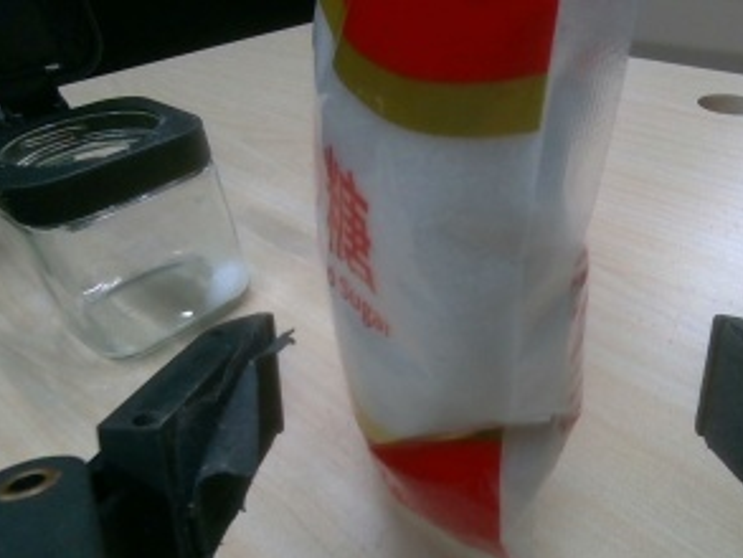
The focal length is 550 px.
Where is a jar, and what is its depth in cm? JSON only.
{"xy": [97, 176], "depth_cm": 18.6}
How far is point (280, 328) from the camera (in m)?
0.24
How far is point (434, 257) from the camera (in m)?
0.09
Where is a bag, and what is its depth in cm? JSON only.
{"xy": [467, 84], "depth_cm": 7.0}
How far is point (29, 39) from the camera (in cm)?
22.6
